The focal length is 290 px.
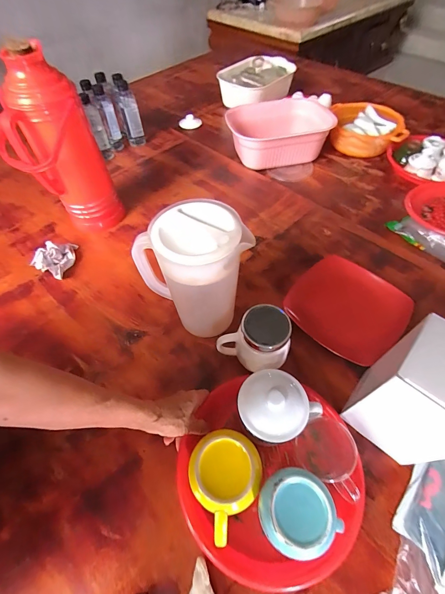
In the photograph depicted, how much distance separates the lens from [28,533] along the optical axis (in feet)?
1.29

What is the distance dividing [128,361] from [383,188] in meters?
0.83

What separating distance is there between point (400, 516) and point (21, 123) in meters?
0.88

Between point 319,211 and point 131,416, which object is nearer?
point 131,416

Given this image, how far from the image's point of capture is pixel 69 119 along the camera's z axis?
1.800ft

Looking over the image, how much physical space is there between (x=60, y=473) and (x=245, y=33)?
2.77 meters

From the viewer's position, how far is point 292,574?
35.0 centimetres

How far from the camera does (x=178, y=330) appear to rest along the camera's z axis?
1.867ft

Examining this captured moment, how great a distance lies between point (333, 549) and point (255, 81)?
134.4 centimetres

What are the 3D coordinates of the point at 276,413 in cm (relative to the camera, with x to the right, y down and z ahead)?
(6.8, 14.6, 36.0)

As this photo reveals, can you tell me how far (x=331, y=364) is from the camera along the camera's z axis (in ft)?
1.68

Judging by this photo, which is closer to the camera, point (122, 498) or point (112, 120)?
point (122, 498)

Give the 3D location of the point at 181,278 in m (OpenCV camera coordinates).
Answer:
(-0.055, -0.024, 0.389)

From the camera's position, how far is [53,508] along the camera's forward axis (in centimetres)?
40.9

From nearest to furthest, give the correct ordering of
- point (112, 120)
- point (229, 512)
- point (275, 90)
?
point (229, 512) < point (112, 120) < point (275, 90)

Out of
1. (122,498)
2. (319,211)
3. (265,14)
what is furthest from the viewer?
(265,14)

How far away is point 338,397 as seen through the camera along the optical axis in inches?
19.23

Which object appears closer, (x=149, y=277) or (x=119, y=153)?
(x=149, y=277)

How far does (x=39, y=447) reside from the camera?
0.45m

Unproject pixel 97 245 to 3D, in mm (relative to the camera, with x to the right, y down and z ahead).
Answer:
(-306, -127, 703)

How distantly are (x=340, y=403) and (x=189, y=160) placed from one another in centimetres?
80.2

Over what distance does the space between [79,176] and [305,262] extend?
21.29 inches

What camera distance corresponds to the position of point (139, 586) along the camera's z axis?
14.24 inches
